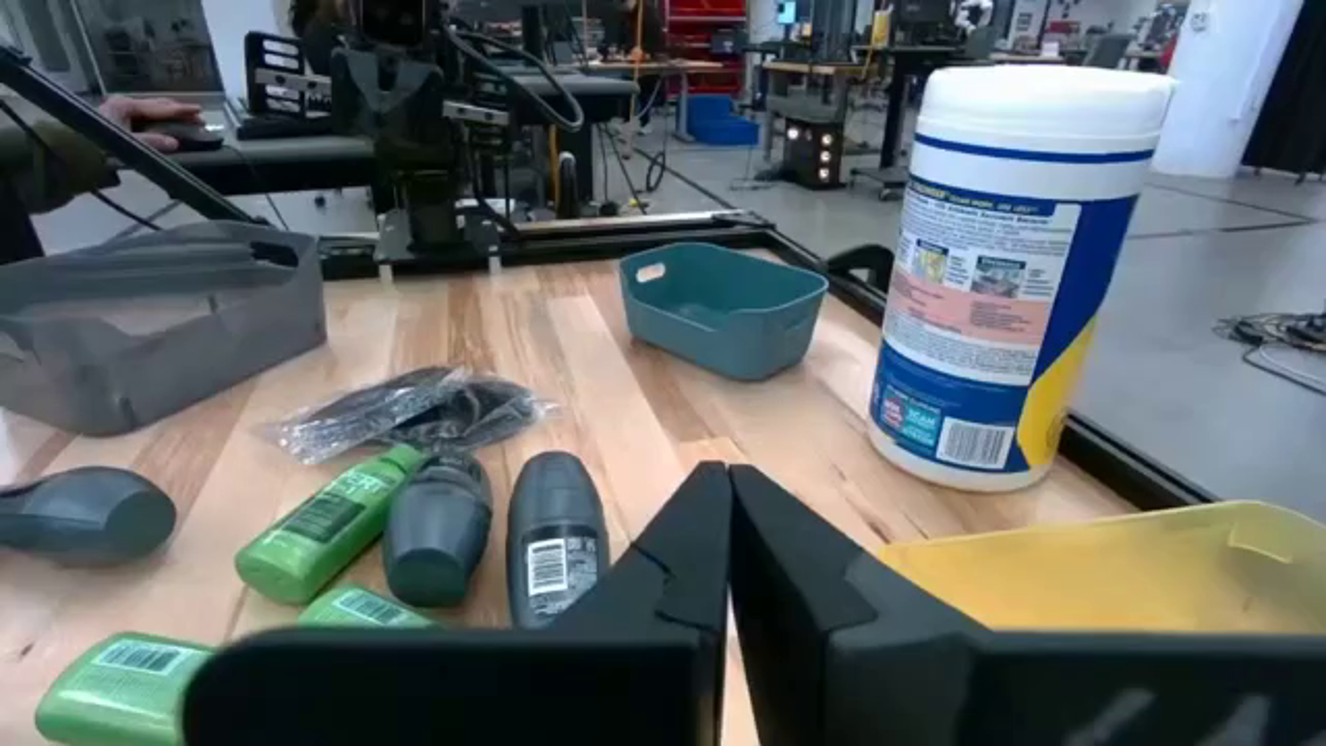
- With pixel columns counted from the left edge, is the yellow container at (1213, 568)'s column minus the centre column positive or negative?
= positive
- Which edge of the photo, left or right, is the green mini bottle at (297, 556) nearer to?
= left
